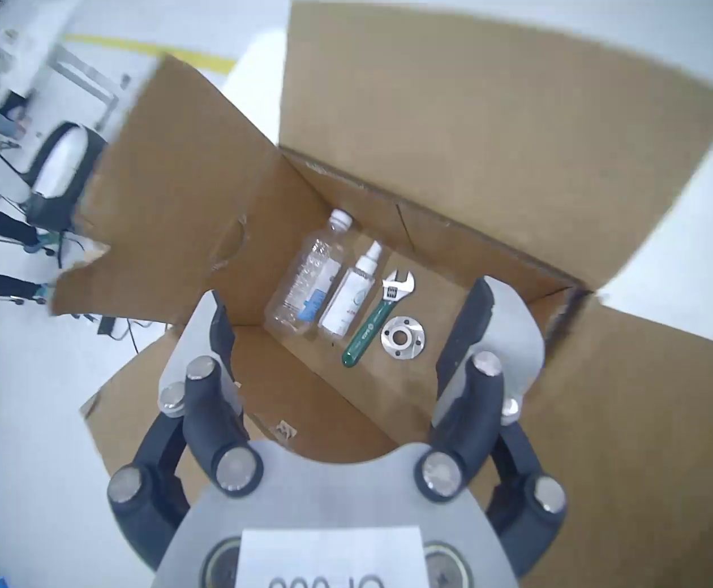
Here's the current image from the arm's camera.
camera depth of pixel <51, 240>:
60.4 inches
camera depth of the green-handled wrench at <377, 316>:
14.3 inches
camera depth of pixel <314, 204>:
13.9 inches
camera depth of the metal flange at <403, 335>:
14.0 inches
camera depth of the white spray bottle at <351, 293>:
13.9 inches
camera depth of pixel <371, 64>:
7.2 inches
